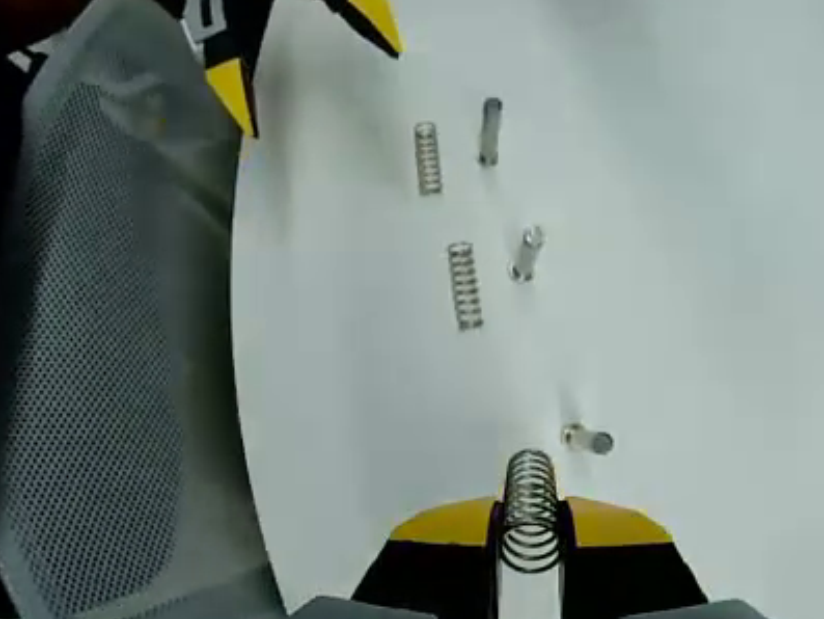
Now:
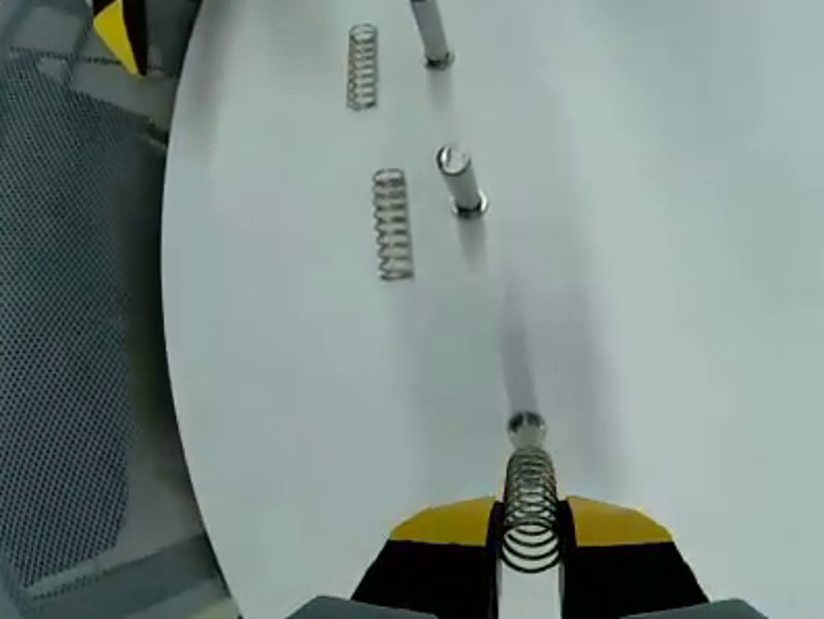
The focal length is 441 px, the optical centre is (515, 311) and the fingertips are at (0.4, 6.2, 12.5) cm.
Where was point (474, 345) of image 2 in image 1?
[530, 381]
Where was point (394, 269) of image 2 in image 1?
[469, 320]
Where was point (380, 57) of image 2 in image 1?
[439, 150]
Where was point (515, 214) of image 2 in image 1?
[556, 280]
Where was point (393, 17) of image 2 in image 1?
[445, 116]
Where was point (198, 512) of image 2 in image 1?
[261, 542]
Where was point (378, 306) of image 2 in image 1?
[453, 351]
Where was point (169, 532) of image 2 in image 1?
[231, 562]
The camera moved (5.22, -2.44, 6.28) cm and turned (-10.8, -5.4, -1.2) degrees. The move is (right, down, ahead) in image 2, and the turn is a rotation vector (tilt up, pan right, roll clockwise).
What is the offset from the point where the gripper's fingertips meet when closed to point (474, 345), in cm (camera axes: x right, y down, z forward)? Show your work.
In image 1: (530, 381)
Lens distortion: small
With the camera's turn undone = (530, 381) rotated by (10.8, 5.4, 1.2) degrees = (571, 298)
Parallax in x = 571 - 474 = 97 px
Pixels from centre = 571 - 515 = 56 px
Depth = (focal length · move right - pixels from centre · move ahead) / parallax = (441 · 5.22 - 56 · 6.28) / 97 = (2302.02 - 351.68) / 97 = 1950.34 / 97 = 20.1 cm
Right of the camera = (x - centre x) · depth / focal length = (474 - 515) · 20.1 / 441 = -1.9 cm
Down from the camera = (y - centre y) · depth / focal length = (345 - 311) · 20.1 / 441 = 1.5 cm
Offset = (right, down, depth) - fingertips = (-1.9, 1.5, 20.1) - (0.4, 6.2, 12.5) = (-2.3, -4.7, 7.6) cm
Would the fingertips close on that exact spot? no
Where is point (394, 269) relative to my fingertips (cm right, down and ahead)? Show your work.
In image 1: (469, 320)
Lens distortion: small
With the camera's turn undone = (469, 320) rotated by (10.8, 5.4, 1.2) degrees = (511, 236)
Parallax in x = 511 - 394 = 117 px
Pixels from centre = 511 - 515 = -4 px
Depth = (focal length · move right - pixels from centre · move ahead) / parallax = (441 · 5.22 - (-4) · 6.28) / 117 = (2302.02 - (-25.12)) / 117 = 2327.14 / 117 = 19.9 cm
Right of the camera = (x - centre x) · depth / focal length = (394 - 515) · 19.9 / 441 = -5.5 cm
Down from the camera = (y - centre y) · depth / focal length = (269 - 311) · 19.9 / 441 = -1.9 cm
Offset = (right, down, depth) - fingertips = (-5.5, -1.9, 19.9) - (0.4, 6.2, 12.5) = (-5.9, -8.1, 7.4) cm
Would the fingertips close on that exact spot? no
